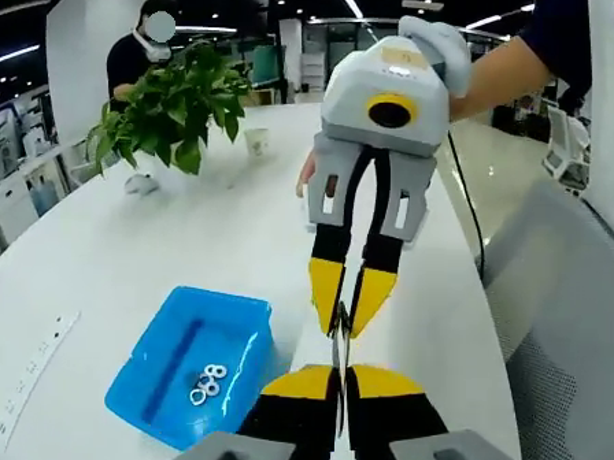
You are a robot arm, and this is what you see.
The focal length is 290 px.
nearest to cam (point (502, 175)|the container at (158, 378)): The container at (158, 378)
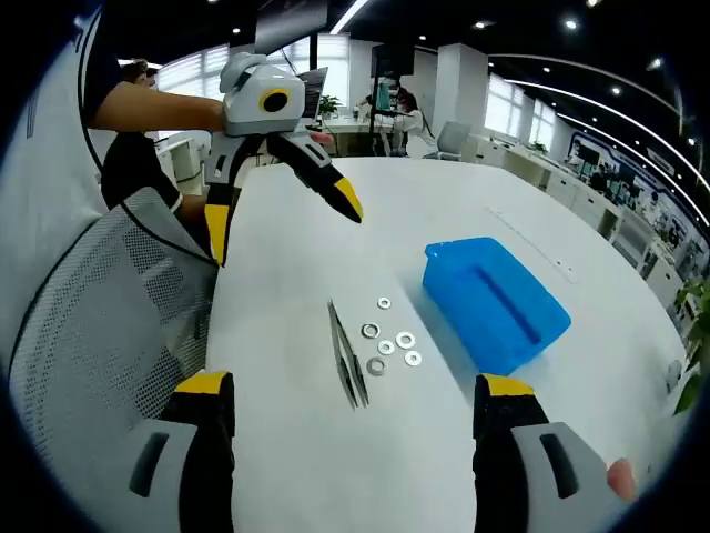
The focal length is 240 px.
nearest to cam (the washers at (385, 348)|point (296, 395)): Point (296, 395)
